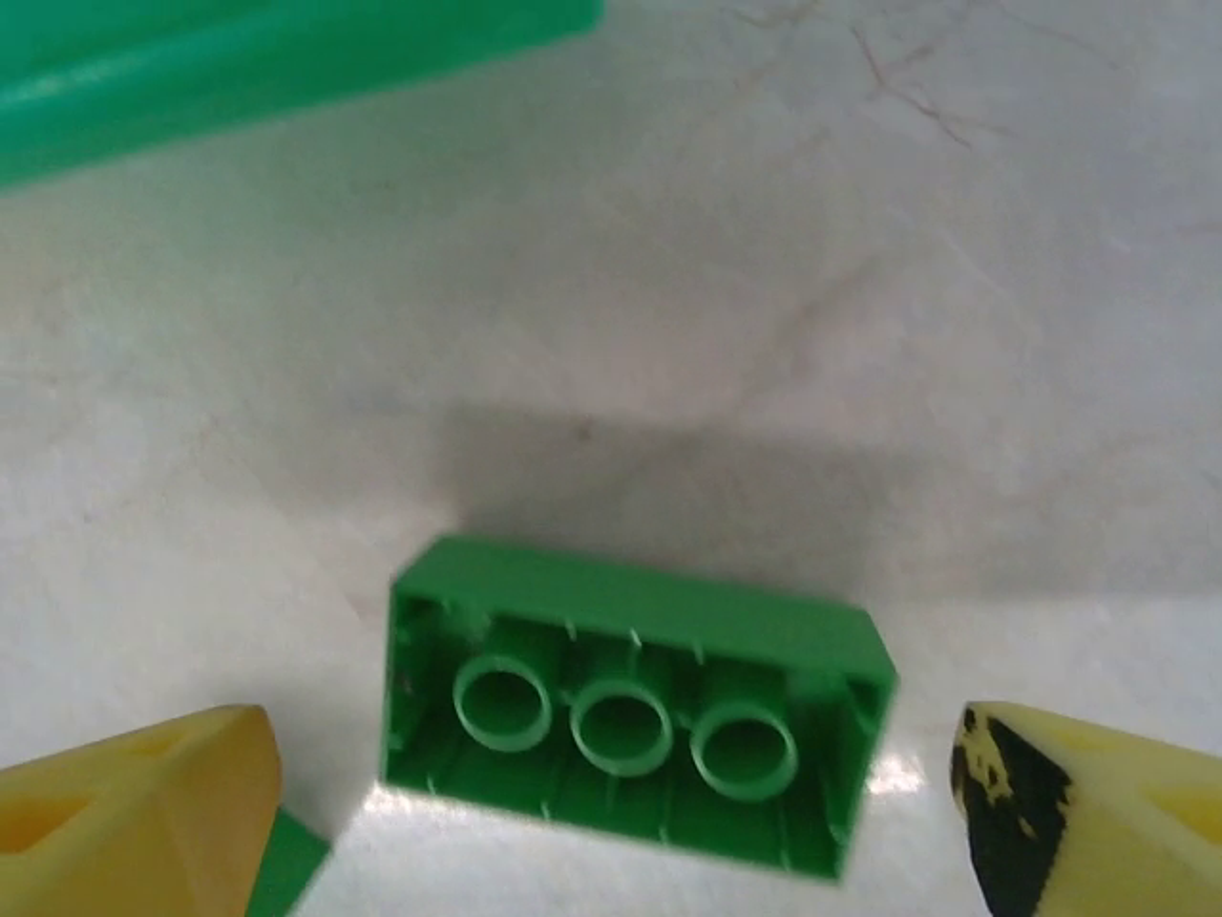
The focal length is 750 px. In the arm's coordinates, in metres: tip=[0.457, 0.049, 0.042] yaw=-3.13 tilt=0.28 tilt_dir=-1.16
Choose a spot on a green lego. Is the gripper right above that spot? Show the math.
Green lego: pixel (722, 707)
Where the gripper would land: (618, 720)
Gap right in the picture ≈ 0.013 m
Gap up in the picture ≈ 0.004 m
Picture right, in the arm's axes = (cos(yaw), sin(yaw)) = (cos(-3.13), sin(-3.13)) = (-1.000, -0.012)
Picture up, in the arm's axes = (-sin(yaw), cos(yaw)) = (0.012, -1.000)
Move = gap right × picture right + gap up × picture up = 0.013 × (-1.000, -0.012) + 0.004 × (0.012, -1.000) = (-0.013, -0.004) m
New position = tip + move = (0.457, 0.049) + (-0.013, -0.004) = (0.444, 0.045) m
Length of the move = √((-0.013)² + (-0.004)²) = 0.014 m
Lined up (within 0.02 m)? 0.014 < 0.02, so yes
